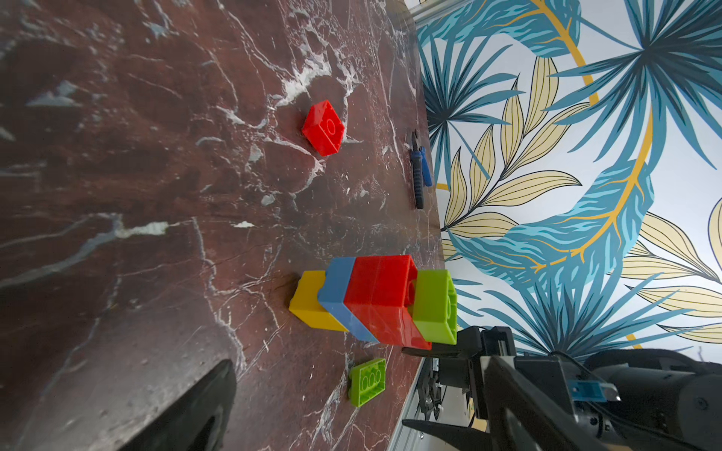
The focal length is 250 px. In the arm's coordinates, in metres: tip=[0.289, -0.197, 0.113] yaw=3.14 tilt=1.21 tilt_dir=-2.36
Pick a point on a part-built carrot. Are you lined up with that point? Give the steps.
Part-built carrot: pixel (371, 301)
Where the gripper would land if lowered vertically: (204, 344)
Offset right in the image ≈ 0.046 m
Offset up in the image ≈ 0.022 m
Image right, in the arm's axes = (cos(yaw), sin(yaw)) = (cos(3.14), sin(3.14)) = (-1.000, 0.002)
Image up, in the arm's axes = (-sin(yaw), cos(yaw)) = (-0.002, -1.000)
Move = offset right * image right + offset up * image up = 0.046 * (-1.000, 0.002) + 0.022 * (-0.002, -1.000) = (-0.046, -0.022) m
Goal = tip + move = (0.289, -0.197) + (-0.046, -0.022) = (0.243, -0.219) m
Distance to move = sqrt((-0.046)^2 + (-0.022)^2) = 0.051 m
Lined up (within 0.02 m)? 0.051 >= 0.02, so no
